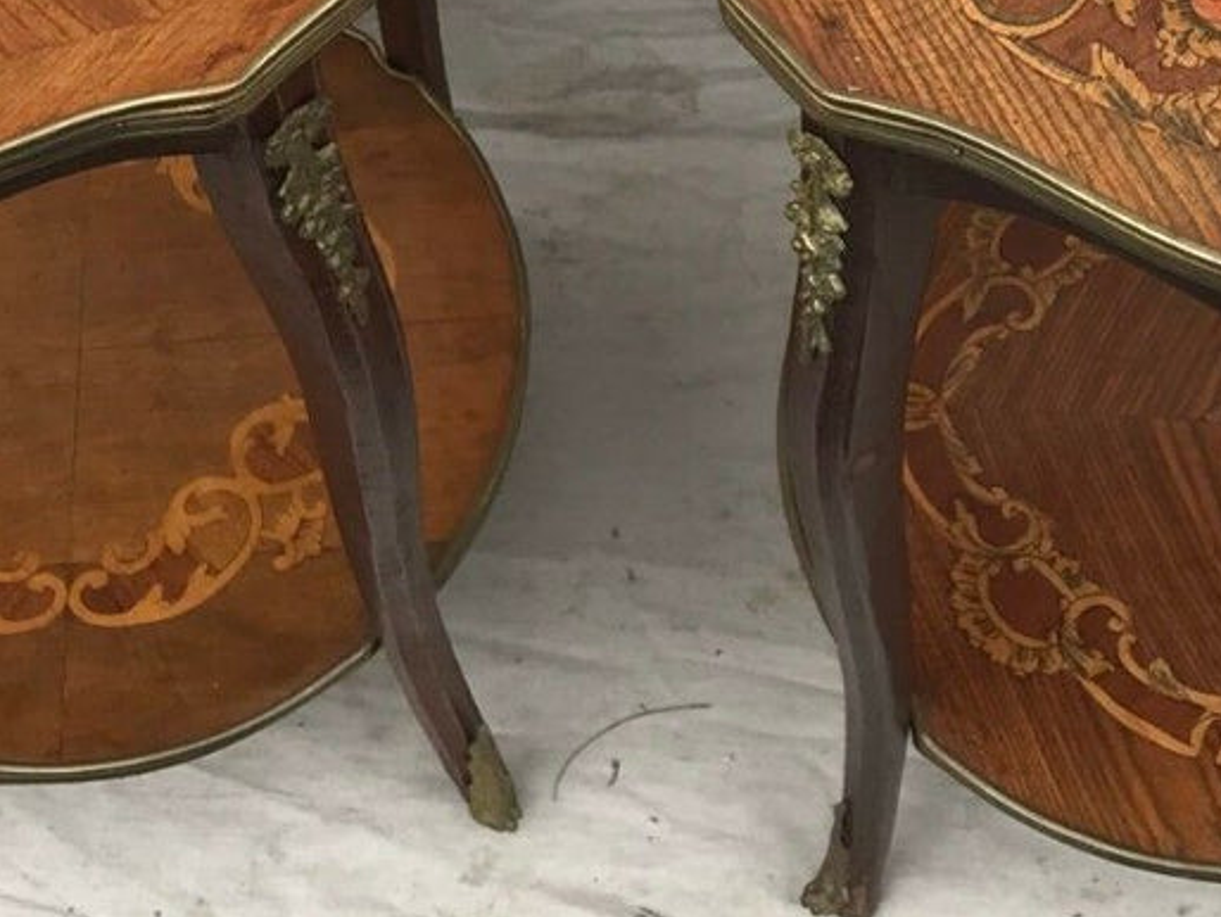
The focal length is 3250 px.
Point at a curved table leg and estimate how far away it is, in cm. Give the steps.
Pixel: (856, 473)
Edges: (851, 150), (863, 913)
Apparent size = √((863 - 851)² + (913 - 150)²) = 763 px
Physical size ≈ 26.0 cm
Distance from the camera = focal length · physical size / apparent size = 3250 · 26.0 / 763 = 110.7 cm
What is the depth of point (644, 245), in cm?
162.0
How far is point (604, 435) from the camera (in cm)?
155.0
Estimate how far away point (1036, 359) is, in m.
1.418
